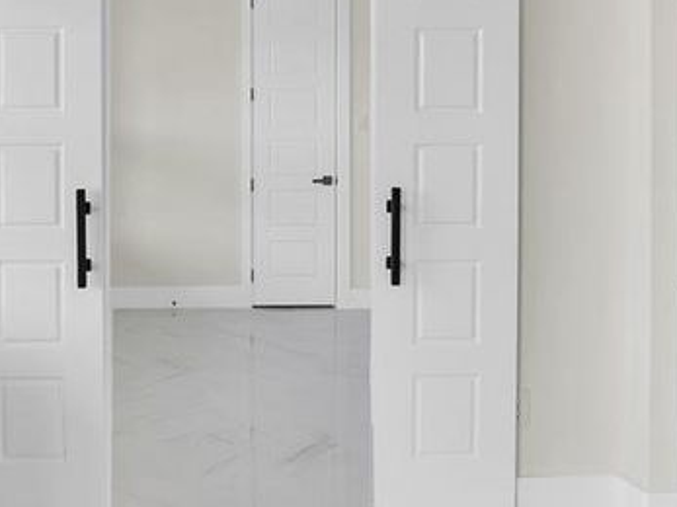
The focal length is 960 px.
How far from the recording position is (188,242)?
267 inches

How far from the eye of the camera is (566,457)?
326 cm

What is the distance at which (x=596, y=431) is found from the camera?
3264 mm

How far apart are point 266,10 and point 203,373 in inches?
110

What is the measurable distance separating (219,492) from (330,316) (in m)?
3.28

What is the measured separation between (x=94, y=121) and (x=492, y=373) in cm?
147

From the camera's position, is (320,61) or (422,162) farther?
(320,61)

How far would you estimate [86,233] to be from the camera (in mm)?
2905

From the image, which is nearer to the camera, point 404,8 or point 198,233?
point 404,8

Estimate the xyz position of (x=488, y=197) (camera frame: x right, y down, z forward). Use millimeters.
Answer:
(462, -181, 3085)

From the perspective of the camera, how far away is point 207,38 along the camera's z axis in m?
6.61

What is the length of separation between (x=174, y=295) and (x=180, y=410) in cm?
249

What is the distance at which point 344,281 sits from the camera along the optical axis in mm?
6947

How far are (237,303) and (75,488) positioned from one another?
387 cm

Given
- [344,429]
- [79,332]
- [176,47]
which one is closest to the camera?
[79,332]

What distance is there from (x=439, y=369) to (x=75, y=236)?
3.98ft

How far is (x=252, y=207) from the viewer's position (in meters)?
6.79

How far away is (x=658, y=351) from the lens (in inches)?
123

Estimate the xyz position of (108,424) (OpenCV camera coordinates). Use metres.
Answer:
(-0.73, 0.53, 3.05)

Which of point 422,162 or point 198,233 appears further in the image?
point 198,233

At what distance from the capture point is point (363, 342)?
5890 millimetres

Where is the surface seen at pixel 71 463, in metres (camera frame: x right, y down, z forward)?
(-0.84, 0.65, 3.00)

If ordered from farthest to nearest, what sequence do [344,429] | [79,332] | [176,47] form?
[176,47] → [344,429] → [79,332]
